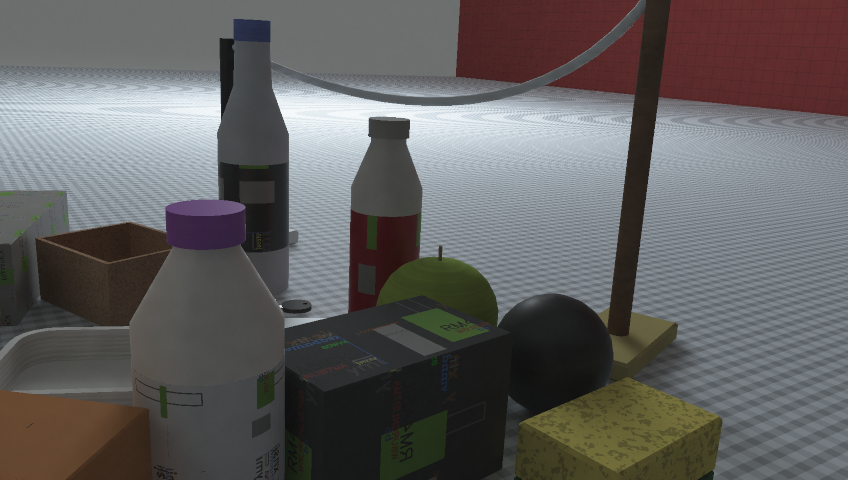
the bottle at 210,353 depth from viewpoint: 270 millimeters
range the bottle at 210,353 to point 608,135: 1937 millimeters
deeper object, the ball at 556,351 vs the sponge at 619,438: the ball
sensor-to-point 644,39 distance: 497 millimeters
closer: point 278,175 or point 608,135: point 278,175
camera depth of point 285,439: 328 millimeters
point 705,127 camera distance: 2483 millimeters
